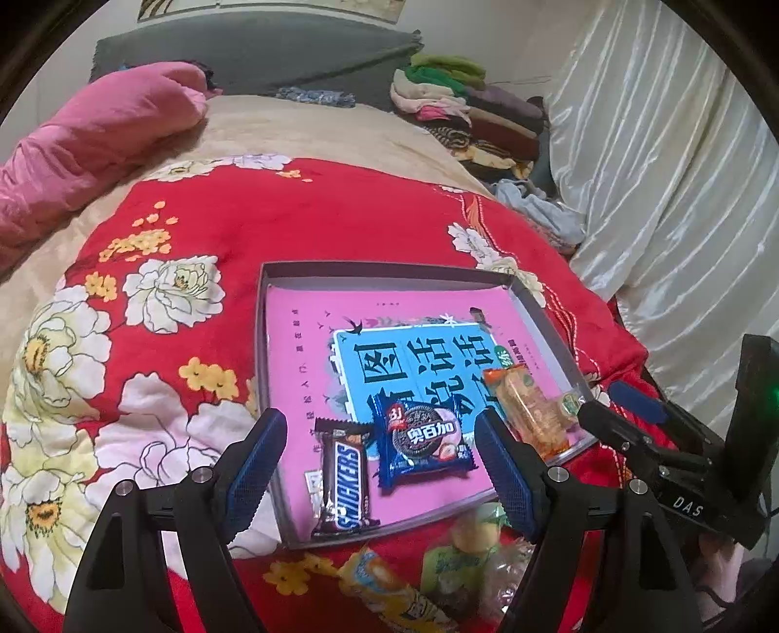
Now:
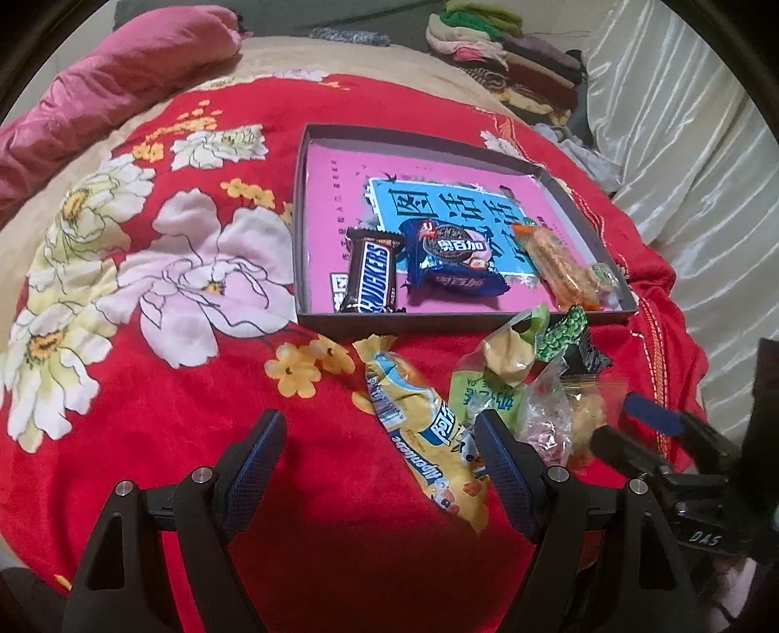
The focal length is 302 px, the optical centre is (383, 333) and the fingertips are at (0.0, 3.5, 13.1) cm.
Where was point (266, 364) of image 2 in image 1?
[263, 576]
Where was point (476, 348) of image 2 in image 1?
[444, 535]
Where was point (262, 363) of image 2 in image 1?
[259, 575]
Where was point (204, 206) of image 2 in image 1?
[166, 393]
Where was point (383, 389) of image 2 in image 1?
[366, 594]
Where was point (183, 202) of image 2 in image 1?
[144, 386]
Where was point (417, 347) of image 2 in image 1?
[391, 544]
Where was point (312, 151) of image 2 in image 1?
[271, 298]
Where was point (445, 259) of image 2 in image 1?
[415, 457]
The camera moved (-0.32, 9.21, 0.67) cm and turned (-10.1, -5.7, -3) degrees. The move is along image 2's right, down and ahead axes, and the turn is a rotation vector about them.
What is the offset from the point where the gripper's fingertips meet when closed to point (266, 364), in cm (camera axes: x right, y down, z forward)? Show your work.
Same point in image 1: (263, 576)
Lens distortion: too large to triangulate
Depth ≈ 13.8 cm
Right of the camera ≈ -5.7 cm
Down from the camera ≈ 1.5 cm
From the fingertips = (right, down, depth) - fingertips = (-5.7, 1.5, 13.8) - (0.0, 3.5, 13.1) = (-5.7, -2.0, 0.7) cm
Between the fingers? no
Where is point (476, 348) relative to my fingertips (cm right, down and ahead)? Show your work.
Same point in image 1: (444, 535)
Lens distortion: too large to triangulate
Depth ≈ 16.8 cm
Right of the camera = (x - centre x) · depth / focal length = (476 - 383) · 16.8 / 302 = 5.2 cm
Down from the camera = (y - centre y) · depth / focal length = (348 - 333) · 16.8 / 302 = 0.8 cm
From the fingertips = (right, down, depth) - fingertips = (5.2, 0.8, 16.8) - (0.0, 3.5, 13.1) = (5.2, -2.7, 3.7) cm
Between the fingers? no
